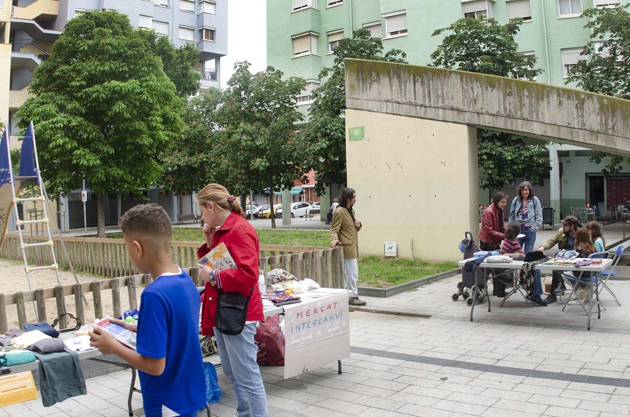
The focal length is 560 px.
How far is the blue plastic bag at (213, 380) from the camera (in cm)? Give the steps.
Edge pixels: (210, 361), (213, 403)
Physical size ≈ 37.2 cm
Size in pixels = √((213 - 210)² + (403 - 361)²) = 42 px
Distance = focal length · physical size / size in pixels = 560 · 37.2 / 42 = 496.0 cm
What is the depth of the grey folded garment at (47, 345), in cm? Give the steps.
Edge pixels: (28, 348), (64, 343)
Physical size ≈ 26.0 cm
Size in pixels = √((64 - 28)² + (348 - 343)²) = 36 px
Distance = focal length · physical size / size in pixels = 560 · 26.0 / 36 = 404.4 cm
